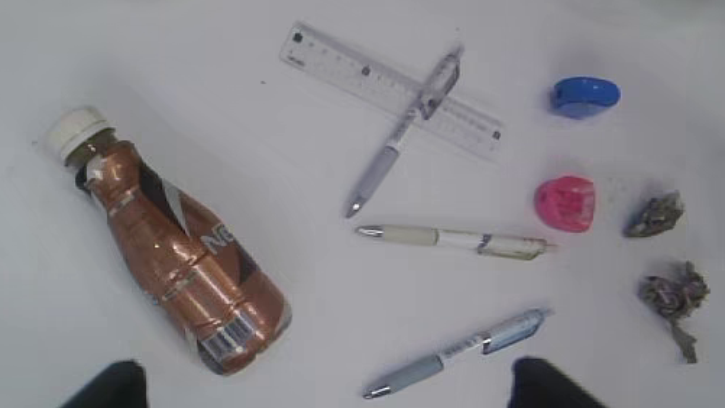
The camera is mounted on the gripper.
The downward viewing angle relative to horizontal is 68 degrees.
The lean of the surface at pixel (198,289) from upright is 72 degrees.
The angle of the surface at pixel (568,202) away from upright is 80 degrees.
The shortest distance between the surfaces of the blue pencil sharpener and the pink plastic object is 0.047 meters.
